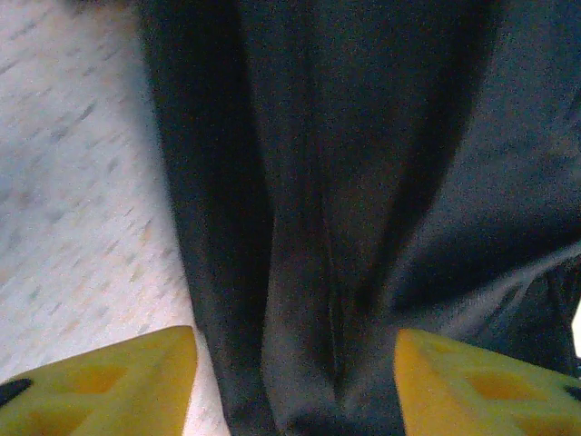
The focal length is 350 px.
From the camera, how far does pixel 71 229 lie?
121mm

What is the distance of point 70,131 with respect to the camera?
0.389 ft

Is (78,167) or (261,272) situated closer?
(78,167)

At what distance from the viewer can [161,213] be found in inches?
5.53

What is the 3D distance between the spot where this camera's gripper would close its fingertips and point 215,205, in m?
0.072

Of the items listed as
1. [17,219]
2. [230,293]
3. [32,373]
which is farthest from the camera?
[230,293]

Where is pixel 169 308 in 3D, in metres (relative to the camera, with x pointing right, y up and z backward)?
(-0.050, -0.037, -0.145)

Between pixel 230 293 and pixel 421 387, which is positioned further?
pixel 230 293

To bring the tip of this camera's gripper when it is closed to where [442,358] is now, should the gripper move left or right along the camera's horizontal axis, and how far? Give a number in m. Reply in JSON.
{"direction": "right", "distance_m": 0.030}

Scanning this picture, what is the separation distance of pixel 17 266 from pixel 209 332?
7.4 centimetres

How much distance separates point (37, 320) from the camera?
0.117m

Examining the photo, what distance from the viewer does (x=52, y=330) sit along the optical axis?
12.0 cm

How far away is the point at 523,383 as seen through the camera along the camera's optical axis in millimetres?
65

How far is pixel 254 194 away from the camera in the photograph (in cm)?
14.9

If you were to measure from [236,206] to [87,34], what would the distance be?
0.262ft

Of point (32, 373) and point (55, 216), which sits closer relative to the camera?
point (32, 373)

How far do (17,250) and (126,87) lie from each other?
2.61 inches

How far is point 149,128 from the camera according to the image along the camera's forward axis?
135 mm

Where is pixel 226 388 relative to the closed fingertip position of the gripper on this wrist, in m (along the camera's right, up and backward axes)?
(-0.030, -0.042, -0.064)

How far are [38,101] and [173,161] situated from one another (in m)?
0.046

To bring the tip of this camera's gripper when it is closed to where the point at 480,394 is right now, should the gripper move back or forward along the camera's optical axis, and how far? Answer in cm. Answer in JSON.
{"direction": "back", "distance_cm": 2.6}

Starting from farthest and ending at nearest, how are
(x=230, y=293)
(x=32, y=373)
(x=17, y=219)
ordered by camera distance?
(x=230, y=293)
(x=17, y=219)
(x=32, y=373)

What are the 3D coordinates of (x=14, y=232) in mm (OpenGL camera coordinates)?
(-88, -5, -111)

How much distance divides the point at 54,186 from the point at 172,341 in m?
0.074

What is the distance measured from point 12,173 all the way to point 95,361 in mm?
75

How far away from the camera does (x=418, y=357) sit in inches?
3.06

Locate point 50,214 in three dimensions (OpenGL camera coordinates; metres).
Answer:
(-0.080, 0.001, -0.117)
